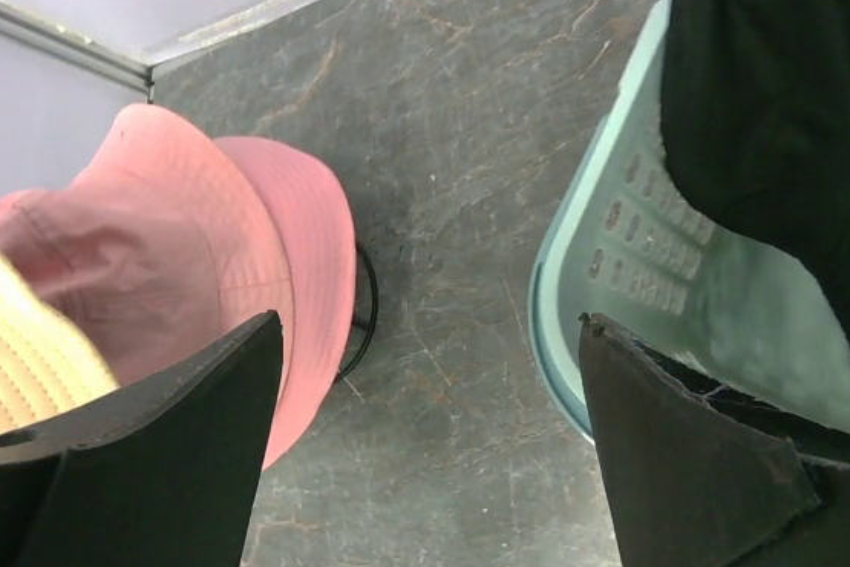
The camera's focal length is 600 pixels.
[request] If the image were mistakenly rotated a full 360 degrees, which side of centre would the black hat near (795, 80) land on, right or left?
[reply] right
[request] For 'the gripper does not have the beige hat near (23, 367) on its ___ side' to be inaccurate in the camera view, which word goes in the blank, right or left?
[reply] left
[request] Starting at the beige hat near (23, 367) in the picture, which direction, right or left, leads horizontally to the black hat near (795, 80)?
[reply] right
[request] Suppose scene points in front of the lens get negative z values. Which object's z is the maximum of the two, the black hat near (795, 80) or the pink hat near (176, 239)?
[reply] the black hat
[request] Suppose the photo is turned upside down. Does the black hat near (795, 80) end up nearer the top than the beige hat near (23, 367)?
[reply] no
